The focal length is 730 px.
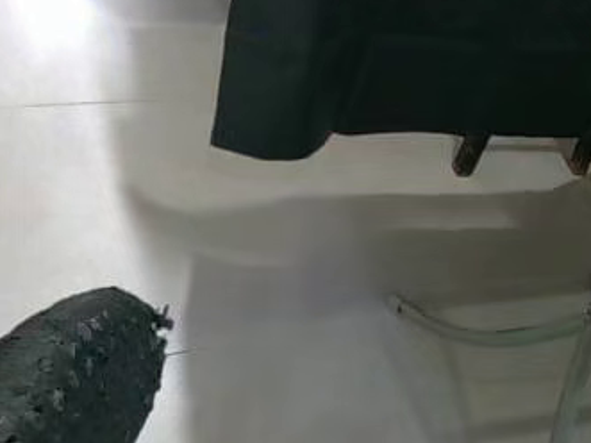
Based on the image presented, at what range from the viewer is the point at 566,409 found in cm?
70.8

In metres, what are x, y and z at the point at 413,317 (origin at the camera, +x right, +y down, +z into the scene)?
(0.173, 0.138, 1.041)

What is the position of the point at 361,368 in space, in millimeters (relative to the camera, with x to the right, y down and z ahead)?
(91, 198, 969)

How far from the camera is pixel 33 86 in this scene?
4.089 ft

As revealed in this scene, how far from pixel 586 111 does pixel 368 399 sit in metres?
0.491

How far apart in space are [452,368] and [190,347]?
362 millimetres

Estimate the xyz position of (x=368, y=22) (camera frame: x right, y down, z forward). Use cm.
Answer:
(8.4, -22.3, 81.8)

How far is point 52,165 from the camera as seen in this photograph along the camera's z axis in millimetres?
1124

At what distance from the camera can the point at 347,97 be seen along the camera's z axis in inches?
35.66

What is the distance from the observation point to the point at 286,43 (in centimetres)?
84.4

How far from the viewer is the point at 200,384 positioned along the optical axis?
90.6cm

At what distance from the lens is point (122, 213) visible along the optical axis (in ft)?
3.544

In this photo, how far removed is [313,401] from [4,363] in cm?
87.4

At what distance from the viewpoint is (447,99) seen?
3.000 ft

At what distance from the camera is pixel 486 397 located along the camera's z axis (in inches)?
38.55
